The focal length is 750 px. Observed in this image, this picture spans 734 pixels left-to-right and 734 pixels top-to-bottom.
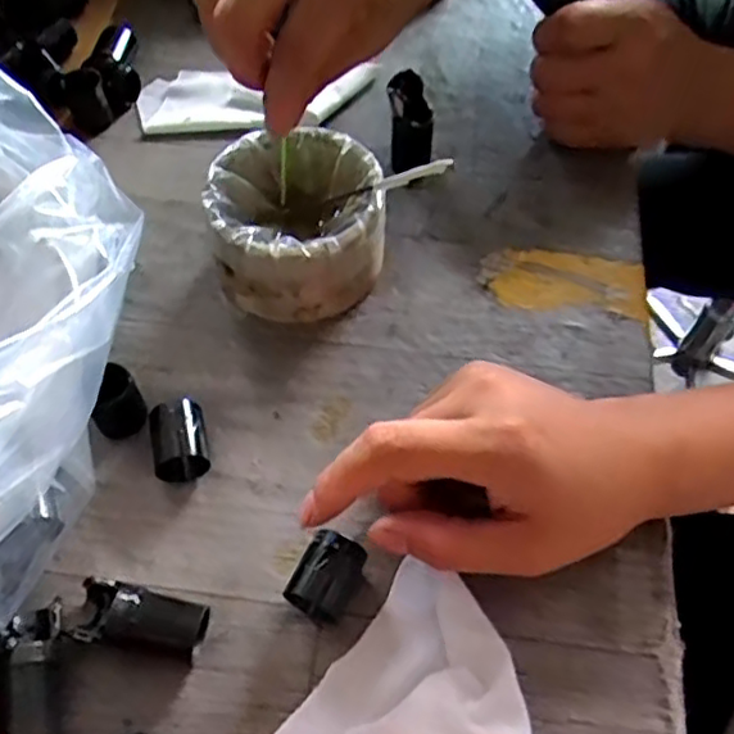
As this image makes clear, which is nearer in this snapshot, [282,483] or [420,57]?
[282,483]

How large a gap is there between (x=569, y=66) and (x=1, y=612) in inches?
14.17

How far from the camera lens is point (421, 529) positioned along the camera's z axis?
26.8 centimetres

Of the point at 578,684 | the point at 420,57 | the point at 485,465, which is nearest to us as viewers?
the point at 485,465

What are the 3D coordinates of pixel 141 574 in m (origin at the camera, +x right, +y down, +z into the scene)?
(-0.090, 0.082, 0.297)

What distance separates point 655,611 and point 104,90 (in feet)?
1.29

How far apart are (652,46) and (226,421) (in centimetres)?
28.6

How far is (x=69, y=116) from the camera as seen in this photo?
43.1cm

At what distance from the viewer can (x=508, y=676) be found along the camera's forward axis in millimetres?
270

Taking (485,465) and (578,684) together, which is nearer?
(485,465)

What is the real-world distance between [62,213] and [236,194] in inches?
3.95

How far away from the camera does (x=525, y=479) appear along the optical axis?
25.1 centimetres

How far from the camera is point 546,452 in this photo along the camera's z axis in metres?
0.25

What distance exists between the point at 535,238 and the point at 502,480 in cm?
18.3

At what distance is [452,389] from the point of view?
0.27m

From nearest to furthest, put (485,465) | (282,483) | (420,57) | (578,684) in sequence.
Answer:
(485,465) → (578,684) → (282,483) → (420,57)

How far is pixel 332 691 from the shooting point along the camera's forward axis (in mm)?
272

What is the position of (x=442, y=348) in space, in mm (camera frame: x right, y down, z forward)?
(36, -9, 355)

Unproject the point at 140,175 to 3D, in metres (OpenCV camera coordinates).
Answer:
(-0.128, -0.109, 0.423)

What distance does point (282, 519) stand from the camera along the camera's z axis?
31.0cm

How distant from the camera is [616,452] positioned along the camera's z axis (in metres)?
0.27

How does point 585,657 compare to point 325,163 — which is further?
point 325,163

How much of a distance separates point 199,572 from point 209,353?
105mm
